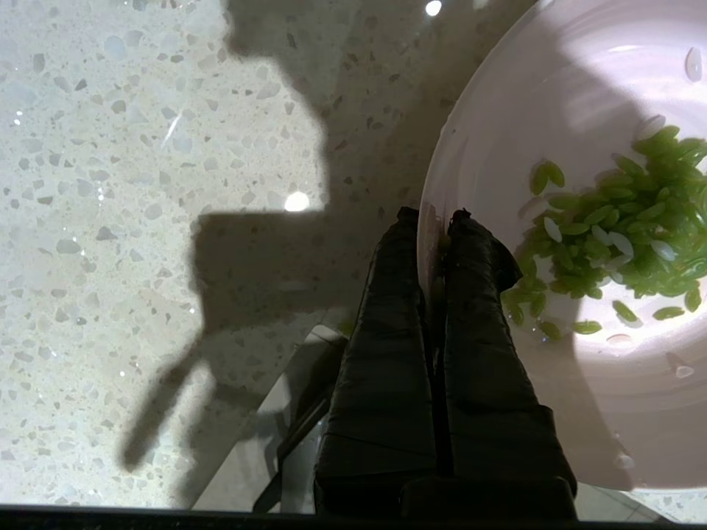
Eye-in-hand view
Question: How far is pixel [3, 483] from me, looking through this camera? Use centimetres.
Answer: Maybe 15.9 cm.

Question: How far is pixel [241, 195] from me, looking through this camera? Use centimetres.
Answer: Maybe 13.8 cm.

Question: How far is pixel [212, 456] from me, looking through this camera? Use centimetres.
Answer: Maybe 16.2 cm.

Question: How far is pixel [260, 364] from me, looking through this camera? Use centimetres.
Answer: Maybe 15.4 cm.

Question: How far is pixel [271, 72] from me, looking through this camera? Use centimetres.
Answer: Maybe 12.9 cm.

